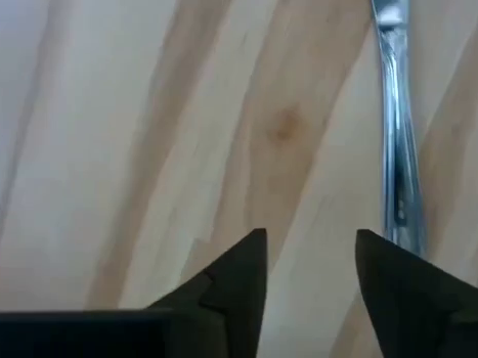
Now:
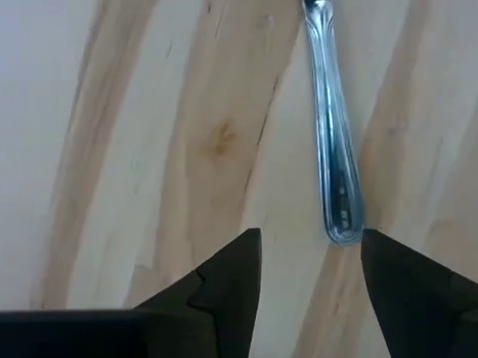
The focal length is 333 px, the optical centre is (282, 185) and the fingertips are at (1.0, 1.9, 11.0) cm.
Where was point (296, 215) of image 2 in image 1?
[353, 203]
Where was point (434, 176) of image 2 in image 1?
out of view
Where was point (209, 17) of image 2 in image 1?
[284, 10]
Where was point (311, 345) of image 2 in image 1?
[353, 335]
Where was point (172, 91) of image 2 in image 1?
[243, 77]
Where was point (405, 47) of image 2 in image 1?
out of view
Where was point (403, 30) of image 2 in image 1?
[477, 29]
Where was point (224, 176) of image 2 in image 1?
[286, 160]
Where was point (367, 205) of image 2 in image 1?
[426, 205]
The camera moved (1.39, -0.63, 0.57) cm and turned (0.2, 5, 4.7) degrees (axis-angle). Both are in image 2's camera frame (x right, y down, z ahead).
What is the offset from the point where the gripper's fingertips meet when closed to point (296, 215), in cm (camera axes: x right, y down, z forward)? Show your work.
Same point in image 1: (353, 203)
Lens distortion: small
With the camera's turn undone = (353, 203) rotated by (-0.2, -5, -4.7) degrees = (324, 199)
Disparity in x = 324 − 296 = 28 px
Pixels from centre = 324 − 282 = 42 px
Depth = (focal length × move right − pixels from centre × move ahead) ÷ disparity = (333 × 1.39 − 42 × 0.57) ÷ 28 = (462.87 − 23.94) ÷ 28 = 438.93 ÷ 28 = 15.7 cm
Right of the camera = (x − centre x) × depth ÷ focal length = (296 − 282) × 15.7 ÷ 333 = 0.7 cm
Down from the camera = (y − centre y) × depth ÷ focal length = (215 − 185) × 15.7 ÷ 333 = 1.4 cm
Offset = (right, down, depth) − fingertips = (0.7, 1.4, 15.7) − (1.0, 1.9, 11.0) = (-0.3, -0.5, 4.7) cm
Between the fingers? no
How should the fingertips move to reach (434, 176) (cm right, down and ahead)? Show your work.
Same point in image 1: out of view, so can't triangulate
Depth ≈ 16.1 cm
Right of the camera = (x − centre x) × depth ÷ focal length = (434 − 282) × 16.1 ÷ 333 = 7.3 cm
Down from the camera = (y − centre y) × depth ÷ focal length = (176 − 185) × 16.1 ÷ 333 = -0.4 cm
Offset = (right, down, depth) − fingertips = (7.3, -0.4, 16.1) − (1.0, 1.9, 11.0) = (6.3, -2.3, 5.1) cm
Between the fingers? no
